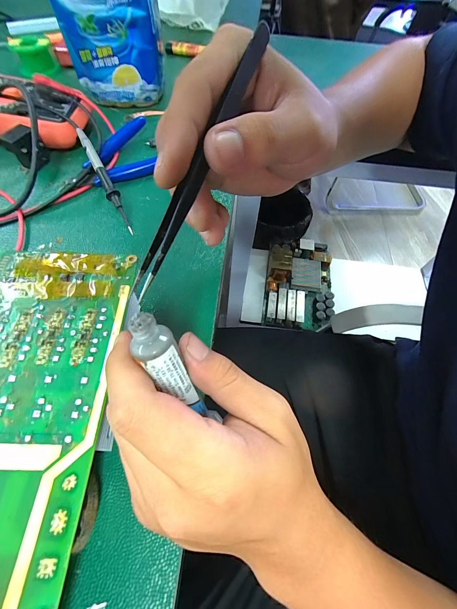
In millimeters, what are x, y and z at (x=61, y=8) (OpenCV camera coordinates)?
(-162, -288, 264)

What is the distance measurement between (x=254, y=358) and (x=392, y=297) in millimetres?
762

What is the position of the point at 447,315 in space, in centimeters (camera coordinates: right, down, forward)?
(19.9, 1.0, 24.6)

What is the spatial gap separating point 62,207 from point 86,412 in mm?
206

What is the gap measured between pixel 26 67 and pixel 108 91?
16.9cm

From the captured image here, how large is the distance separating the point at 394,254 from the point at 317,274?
60.4 cm

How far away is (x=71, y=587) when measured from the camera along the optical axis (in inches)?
5.11

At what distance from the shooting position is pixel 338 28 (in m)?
0.76

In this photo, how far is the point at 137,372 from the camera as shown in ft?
0.35

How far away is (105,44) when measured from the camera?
28.6 cm

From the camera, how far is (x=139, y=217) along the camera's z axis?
9.90 inches

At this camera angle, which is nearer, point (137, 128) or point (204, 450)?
point (204, 450)

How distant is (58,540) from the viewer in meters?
0.11

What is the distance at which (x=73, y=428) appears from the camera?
0.432 ft

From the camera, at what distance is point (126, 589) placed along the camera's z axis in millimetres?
131

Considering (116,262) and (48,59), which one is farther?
(48,59)

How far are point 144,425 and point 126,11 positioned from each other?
379 millimetres

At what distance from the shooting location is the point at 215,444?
0.321 feet

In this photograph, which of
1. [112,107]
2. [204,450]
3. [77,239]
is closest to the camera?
[204,450]

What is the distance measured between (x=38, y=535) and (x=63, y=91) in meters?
0.38

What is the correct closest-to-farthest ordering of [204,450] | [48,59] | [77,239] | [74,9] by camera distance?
[204,450] < [77,239] < [74,9] < [48,59]

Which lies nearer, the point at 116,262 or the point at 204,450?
the point at 204,450

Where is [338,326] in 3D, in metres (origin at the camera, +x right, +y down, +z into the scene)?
(0.176, 0.036, 0.434)
